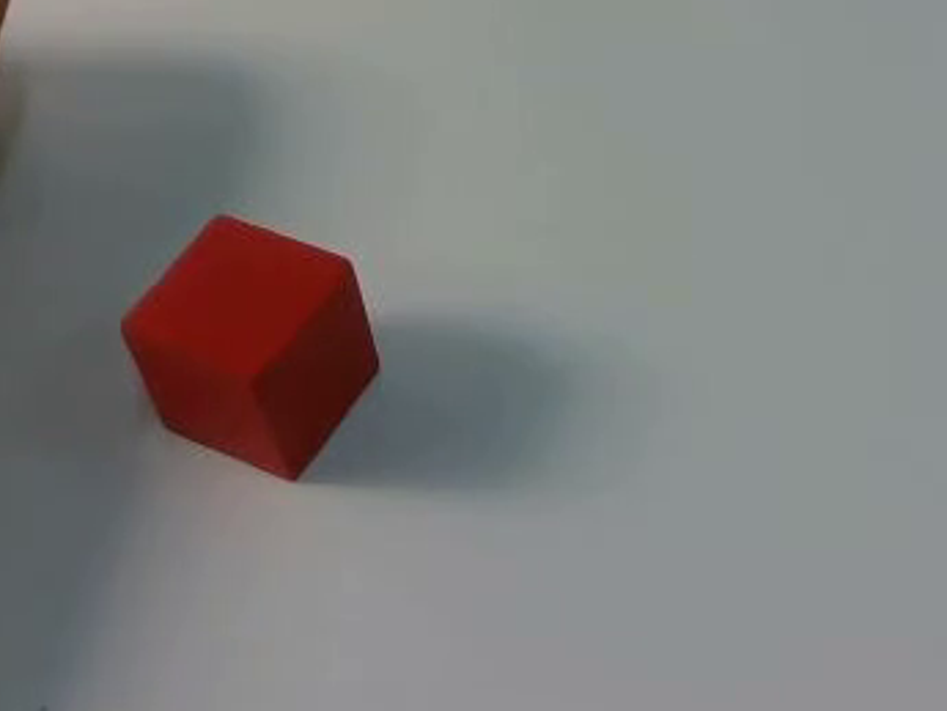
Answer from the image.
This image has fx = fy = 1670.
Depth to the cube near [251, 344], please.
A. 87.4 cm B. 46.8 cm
B.
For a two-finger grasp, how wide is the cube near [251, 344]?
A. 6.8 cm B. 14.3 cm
A.
